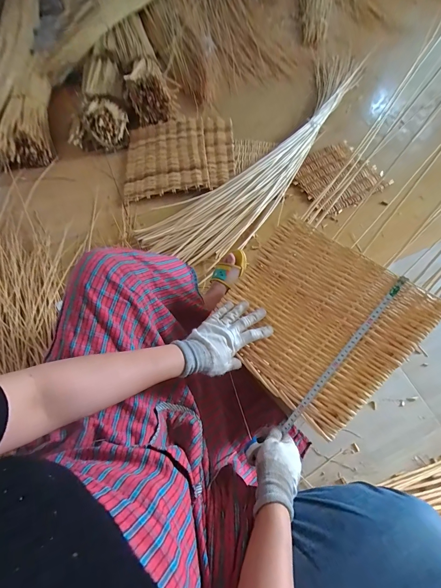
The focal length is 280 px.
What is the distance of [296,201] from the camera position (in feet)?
3.806

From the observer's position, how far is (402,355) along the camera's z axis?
19.21 inches

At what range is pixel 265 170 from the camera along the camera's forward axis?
1.127 meters

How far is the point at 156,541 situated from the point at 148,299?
36.2cm

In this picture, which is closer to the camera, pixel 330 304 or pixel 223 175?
pixel 330 304

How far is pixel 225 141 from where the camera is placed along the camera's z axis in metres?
1.258

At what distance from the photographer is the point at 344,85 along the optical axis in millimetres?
1323

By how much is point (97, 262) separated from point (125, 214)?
68.6 cm

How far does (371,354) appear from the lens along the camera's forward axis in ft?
1.656

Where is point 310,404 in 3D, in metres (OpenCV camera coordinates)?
(0.164, 0.201, 0.515)

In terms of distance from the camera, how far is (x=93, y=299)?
1.544 ft

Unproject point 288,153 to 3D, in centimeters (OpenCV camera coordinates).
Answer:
(27.8, -57.2, 115.3)

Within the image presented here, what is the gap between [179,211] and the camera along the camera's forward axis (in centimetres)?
107.7

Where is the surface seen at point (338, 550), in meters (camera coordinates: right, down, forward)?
(0.155, 0.336, 0.370)

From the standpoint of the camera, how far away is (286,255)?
0.576 meters

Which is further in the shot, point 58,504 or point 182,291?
point 182,291

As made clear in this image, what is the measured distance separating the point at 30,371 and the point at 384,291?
56.3 cm

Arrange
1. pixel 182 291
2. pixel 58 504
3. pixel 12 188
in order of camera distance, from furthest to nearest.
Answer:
pixel 12 188, pixel 182 291, pixel 58 504

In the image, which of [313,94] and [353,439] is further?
[313,94]

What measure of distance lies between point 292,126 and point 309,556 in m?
1.560

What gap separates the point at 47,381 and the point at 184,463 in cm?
22.9

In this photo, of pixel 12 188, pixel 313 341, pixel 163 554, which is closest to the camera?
pixel 163 554

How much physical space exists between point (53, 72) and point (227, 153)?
1.109 m
